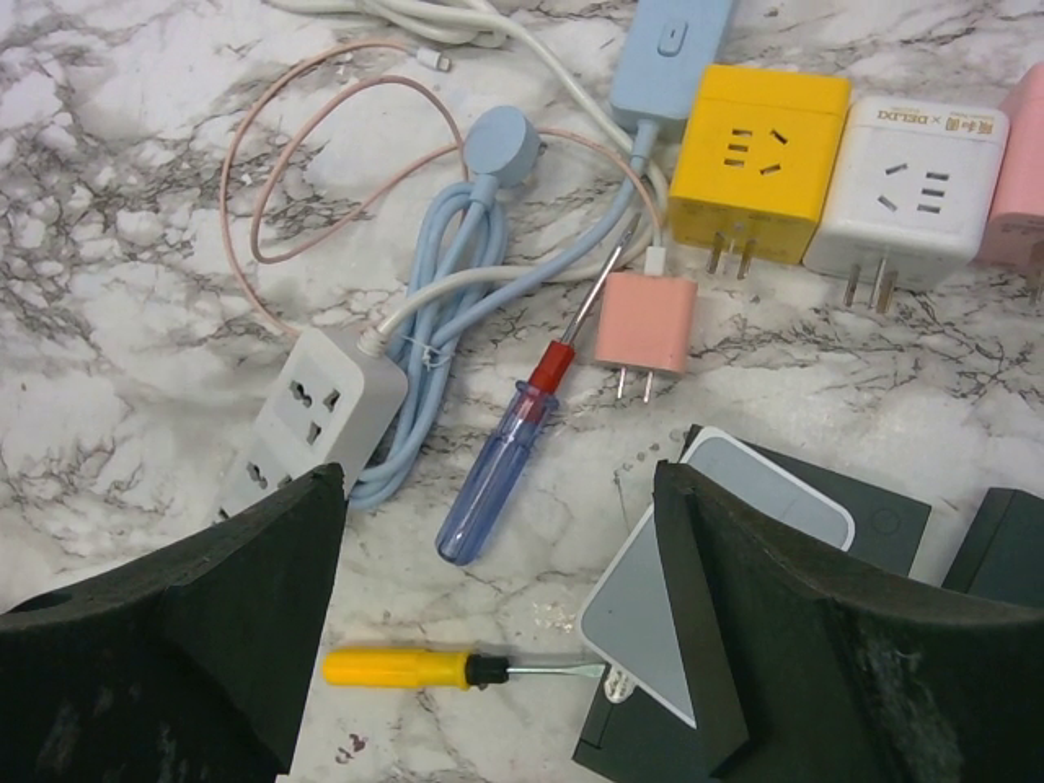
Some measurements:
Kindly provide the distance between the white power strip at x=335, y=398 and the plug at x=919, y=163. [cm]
25.9 cm
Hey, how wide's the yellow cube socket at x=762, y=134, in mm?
58 mm
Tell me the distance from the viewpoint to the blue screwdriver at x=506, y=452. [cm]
30.9 cm
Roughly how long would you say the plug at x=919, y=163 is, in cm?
7.9 cm
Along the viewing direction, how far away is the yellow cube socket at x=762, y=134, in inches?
9.9 in
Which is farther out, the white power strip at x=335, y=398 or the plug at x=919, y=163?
the white power strip
